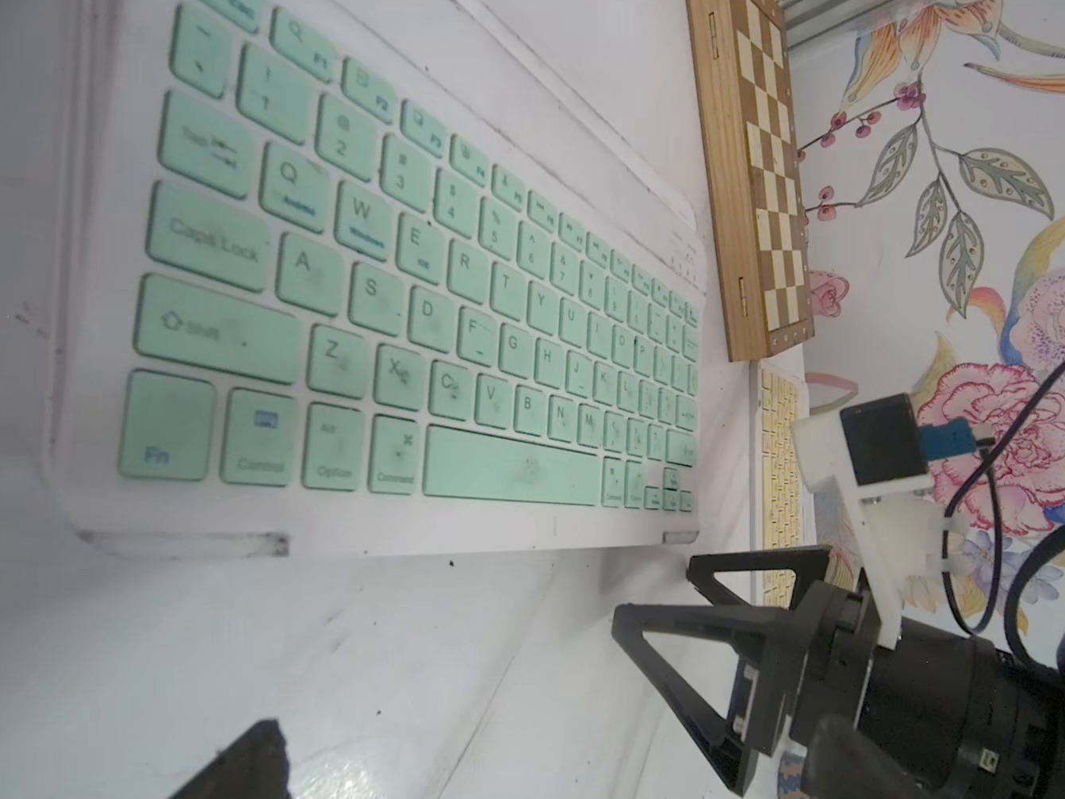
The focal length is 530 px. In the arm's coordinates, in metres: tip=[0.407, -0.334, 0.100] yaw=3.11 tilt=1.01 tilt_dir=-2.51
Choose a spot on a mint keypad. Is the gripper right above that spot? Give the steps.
Mint keypad: pixel (374, 315)
Spot straight below the gripper: (314, 660)
Error right in the picture ≈ 0.000 m
Error up in the picture ≈ 0.088 m
Picture right, in the arm's axes = (cos(yaw), sin(yaw)) = (cos(3.11), sin(3.11)) = (-1.000, 0.032)
Picture up, in the arm's axes = (-sin(yaw), cos(yaw)) = (-0.032, -1.000)
Move = error right × picture right + error up × picture up = 0.000 × (-1.000, 0.032) + 0.088 × (-0.032, -1.000) = (-0.003, -0.088) m
Target = tip + move = (0.407, -0.334) + (-0.003, -0.088) = (0.404, -0.422) m
Distance to move = √((-0.003)² + (-0.088)²) = 0.088 m
Lined up (within 0.02 m)? 0.088 ≥ 0.02, so no
